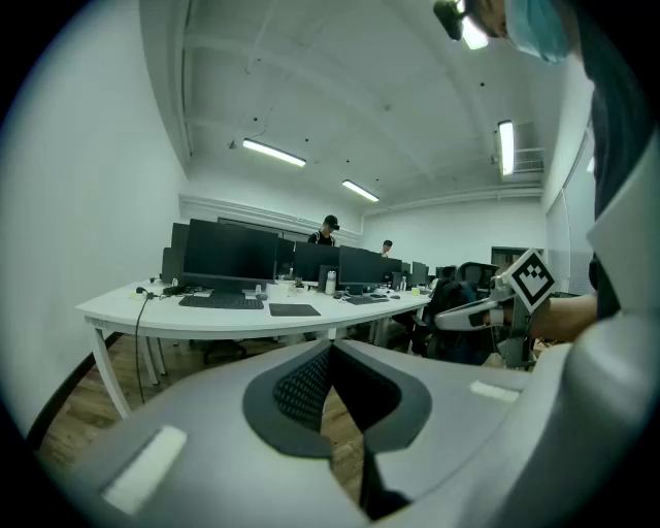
Depth reading at the point at x=458, y=186? Report lengths in metres.
About 2.86 metres.
How much further away from here is the point at x=352, y=193 than the point at x=378, y=153? Report lengths in metres.
Roughly 1.79 metres farther from the camera.
Give the depth of the point at x=353, y=160 relative to the camera. Report lengths in metres.
That's 3.16 metres.
